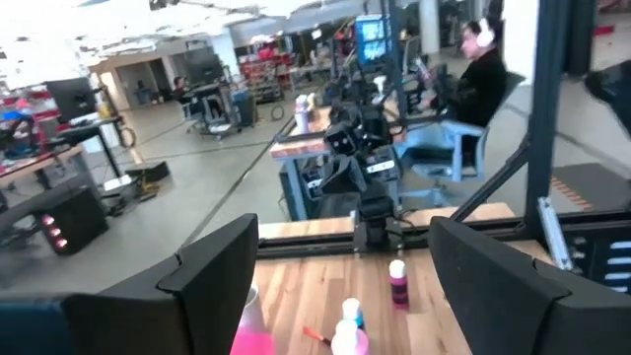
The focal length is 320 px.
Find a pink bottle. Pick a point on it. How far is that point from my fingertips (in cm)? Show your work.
Where the fingertips would meet: at (347, 236), depth ≈ 11.0 cm
Pink bottle: at (349, 335), depth ≈ 42.0 cm
Forward = object depth - fingertip depth = 42.0 - 11.0 = 31.0 cm
Right of the fingertips ≈ 3.2 cm
Down from the fingertips ≈ 18.6 cm
Distance = sqrt(forward^2 + right^2 + down^2) = sqrt(31.0^2 + 3.2^2 + 18.6^2) = 36.3 cm
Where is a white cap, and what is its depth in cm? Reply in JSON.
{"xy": [397, 265], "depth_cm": 61.0}
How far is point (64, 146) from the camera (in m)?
3.306
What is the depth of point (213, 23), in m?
5.045
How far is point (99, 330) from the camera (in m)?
0.039
